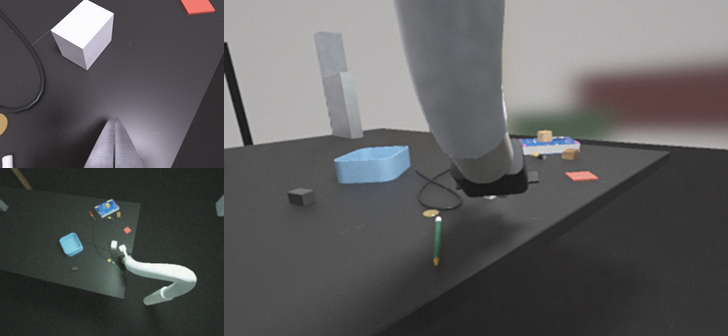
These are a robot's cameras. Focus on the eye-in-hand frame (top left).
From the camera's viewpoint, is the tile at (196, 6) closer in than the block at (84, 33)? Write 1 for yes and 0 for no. 0
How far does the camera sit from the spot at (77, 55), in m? 0.144 m.
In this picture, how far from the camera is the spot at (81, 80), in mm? 160 mm.
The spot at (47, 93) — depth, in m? 0.151 m.
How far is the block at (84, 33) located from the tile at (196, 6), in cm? 20.8 cm.
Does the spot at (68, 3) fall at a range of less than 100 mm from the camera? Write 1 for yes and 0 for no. 0
